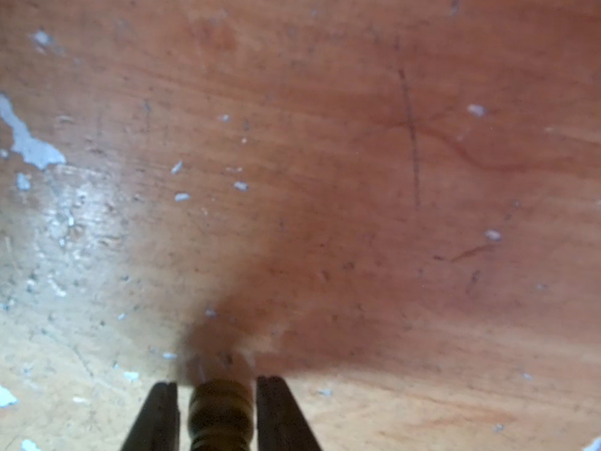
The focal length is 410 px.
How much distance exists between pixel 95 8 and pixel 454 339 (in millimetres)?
107

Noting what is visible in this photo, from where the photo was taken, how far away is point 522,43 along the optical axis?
0.083m

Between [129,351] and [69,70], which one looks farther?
[129,351]

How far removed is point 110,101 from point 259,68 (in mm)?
29

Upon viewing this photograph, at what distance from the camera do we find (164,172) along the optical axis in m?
0.081

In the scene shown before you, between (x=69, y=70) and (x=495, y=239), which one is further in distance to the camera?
(x=495, y=239)

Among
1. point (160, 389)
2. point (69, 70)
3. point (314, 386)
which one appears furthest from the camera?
point (314, 386)

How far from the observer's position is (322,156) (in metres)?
0.086

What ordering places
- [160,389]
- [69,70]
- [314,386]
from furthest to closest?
[314,386]
[160,389]
[69,70]

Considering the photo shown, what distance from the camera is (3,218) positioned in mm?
79

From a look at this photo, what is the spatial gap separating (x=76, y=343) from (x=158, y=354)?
0.066 ft

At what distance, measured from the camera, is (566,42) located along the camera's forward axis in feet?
0.278

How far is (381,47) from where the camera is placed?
78 millimetres

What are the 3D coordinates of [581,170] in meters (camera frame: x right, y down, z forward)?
(0.056, -0.012, 0.098)

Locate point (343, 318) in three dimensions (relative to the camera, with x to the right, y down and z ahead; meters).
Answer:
(0.009, 0.020, 0.106)

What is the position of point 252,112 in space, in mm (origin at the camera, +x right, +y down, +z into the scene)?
(-10, -21, 79)

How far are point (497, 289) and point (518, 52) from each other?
0.051 metres

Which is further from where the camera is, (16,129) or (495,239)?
(495,239)

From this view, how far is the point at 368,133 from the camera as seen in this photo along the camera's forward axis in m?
0.086

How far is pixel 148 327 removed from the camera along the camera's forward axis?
9.8 centimetres

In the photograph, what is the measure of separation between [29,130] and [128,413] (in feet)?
0.241

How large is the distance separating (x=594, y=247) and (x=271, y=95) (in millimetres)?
80

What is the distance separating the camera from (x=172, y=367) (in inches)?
4.10
